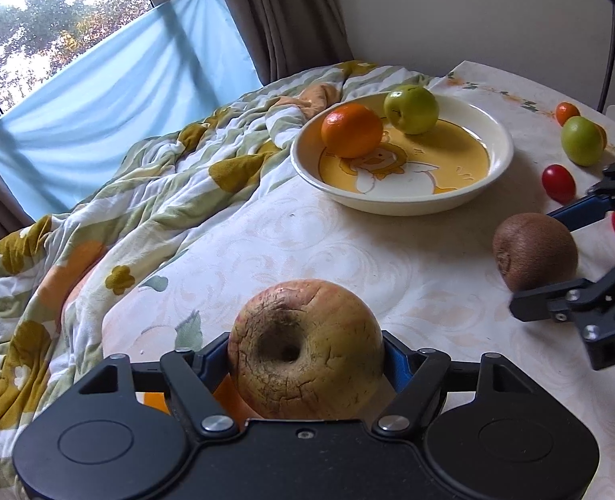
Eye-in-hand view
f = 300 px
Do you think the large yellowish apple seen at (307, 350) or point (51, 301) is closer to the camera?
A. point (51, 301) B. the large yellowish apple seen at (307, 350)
B
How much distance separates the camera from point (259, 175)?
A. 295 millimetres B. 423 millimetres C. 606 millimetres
C
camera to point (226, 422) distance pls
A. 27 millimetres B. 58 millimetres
B
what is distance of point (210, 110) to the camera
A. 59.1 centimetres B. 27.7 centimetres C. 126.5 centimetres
C
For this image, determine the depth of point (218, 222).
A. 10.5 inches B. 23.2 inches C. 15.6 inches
B
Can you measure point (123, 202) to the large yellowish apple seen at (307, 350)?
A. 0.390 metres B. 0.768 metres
B
